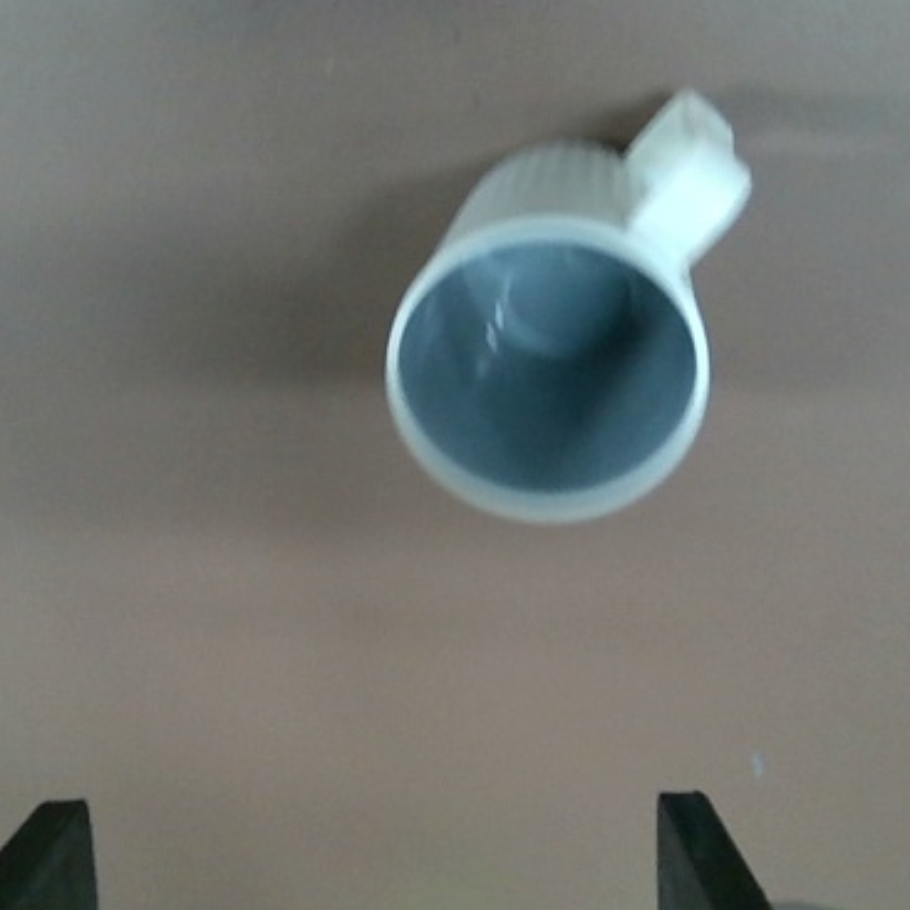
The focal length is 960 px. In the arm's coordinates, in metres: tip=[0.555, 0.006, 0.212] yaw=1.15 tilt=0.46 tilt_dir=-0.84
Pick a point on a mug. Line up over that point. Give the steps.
Mug: at (554, 358)
Spot straight below the gripper: (522, 332)
Offset right in the image ≈ 0.012 m
Offset up in the image ≈ -0.009 m
Image right, in the arm's axes = (cos(yaw), sin(yaw)) = (cos(1.15), sin(1.15)) = (0.408, 0.913)
Image up, in the arm's axes = (-sin(yaw), cos(yaw)) = (-0.913, 0.408)
Move = offset right · image right + offset up · image up = 0.012 · (0.408, 0.913) + (-0.009) · (-0.913, 0.408) = (0.013, 0.007) m
Goal = tip + move = (0.555, 0.006) + (0.013, 0.007) = (0.568, 0.013) m
Distance to move = √(0.013² + 0.007²) = 0.015 m
Lined up already (within 0.02 m)? 0.015 < 0.02, so yes
